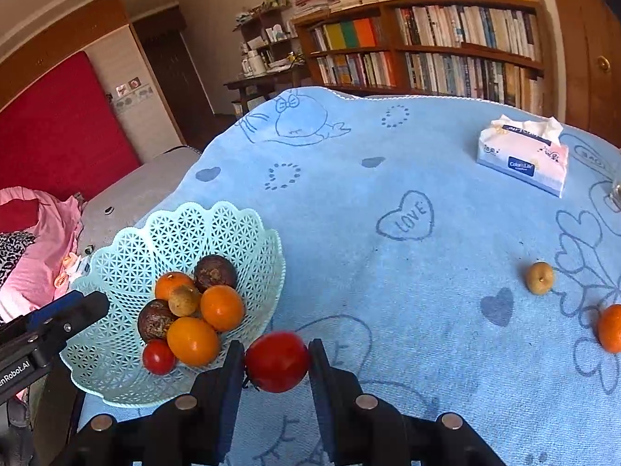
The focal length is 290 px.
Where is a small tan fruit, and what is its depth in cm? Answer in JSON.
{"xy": [184, 298], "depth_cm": 22.0}
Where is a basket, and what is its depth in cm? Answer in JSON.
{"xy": [102, 357], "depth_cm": 21.4}
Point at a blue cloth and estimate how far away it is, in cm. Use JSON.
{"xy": [411, 244], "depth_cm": 24.0}
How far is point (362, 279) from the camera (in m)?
0.233
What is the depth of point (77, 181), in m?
2.466
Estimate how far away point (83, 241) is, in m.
1.454
